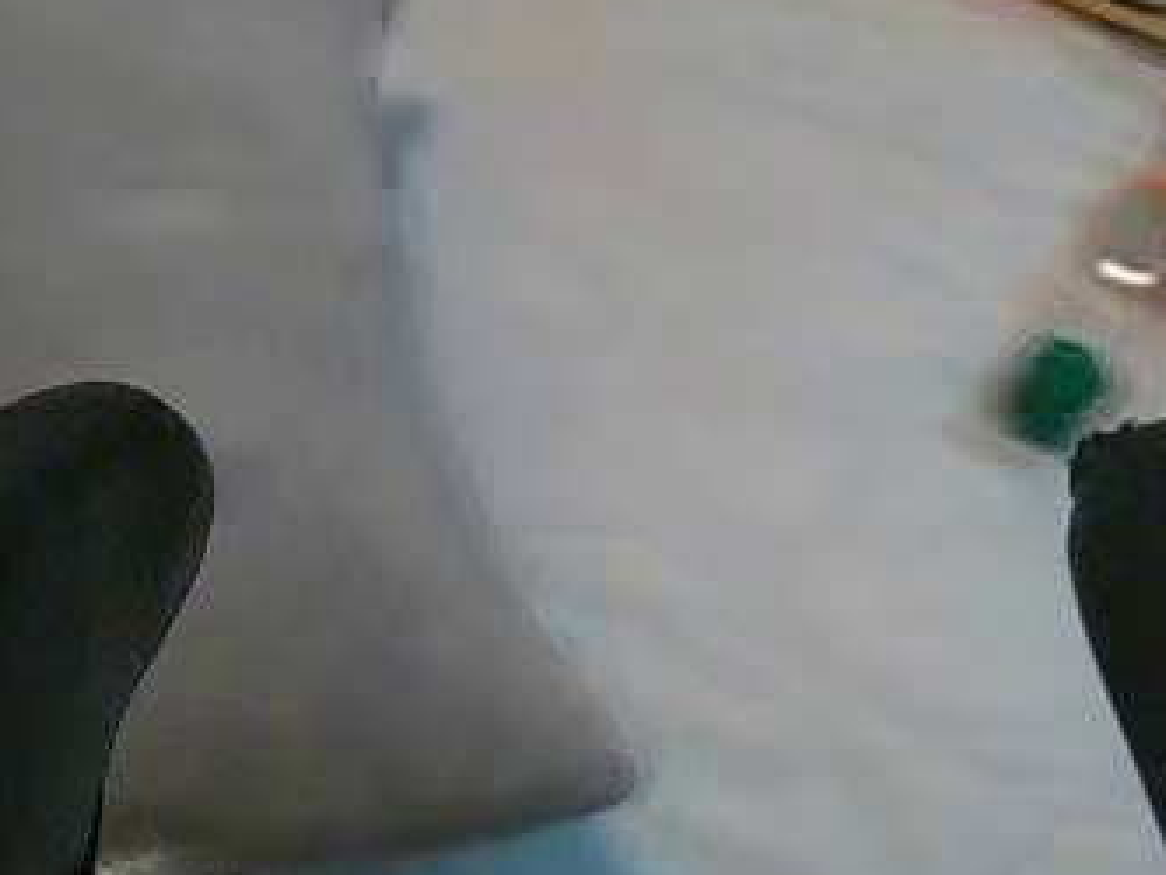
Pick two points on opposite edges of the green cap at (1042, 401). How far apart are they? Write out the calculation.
Physical size ≈ 3.3 cm
Endpoints: (1017, 433), (1088, 346)
Apparent size = √((1088 − 1017)² + (433 − 346)²) = 112 px
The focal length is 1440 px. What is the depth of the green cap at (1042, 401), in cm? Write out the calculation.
Distance from the camera = focal length × physical size ÷ apparent size = 1440 × 3.3 ÷ 112 = 42.4 cm
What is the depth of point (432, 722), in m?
0.284
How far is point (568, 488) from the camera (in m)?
0.441
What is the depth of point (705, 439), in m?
0.454
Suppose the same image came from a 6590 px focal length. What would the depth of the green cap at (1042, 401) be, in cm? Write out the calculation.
Distance from the camera = focal length × physical size ÷ apparent size = 6590 × 3.3 ÷ 112 = 194.2 cm
